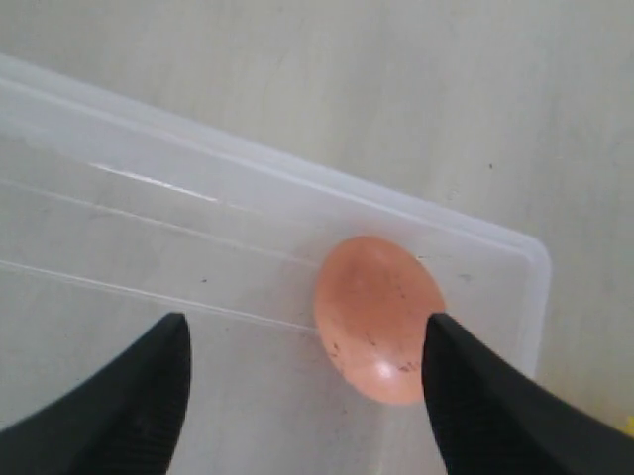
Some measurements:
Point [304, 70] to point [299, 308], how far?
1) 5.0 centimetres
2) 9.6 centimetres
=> 2
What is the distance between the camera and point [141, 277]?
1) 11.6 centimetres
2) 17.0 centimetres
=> 2
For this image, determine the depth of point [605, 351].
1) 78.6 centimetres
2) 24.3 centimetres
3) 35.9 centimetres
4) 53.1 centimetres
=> 2
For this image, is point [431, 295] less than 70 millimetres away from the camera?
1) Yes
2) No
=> 2
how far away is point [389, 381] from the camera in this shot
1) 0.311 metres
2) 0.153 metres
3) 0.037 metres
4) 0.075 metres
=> 2
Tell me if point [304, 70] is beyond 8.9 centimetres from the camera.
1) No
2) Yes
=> 2
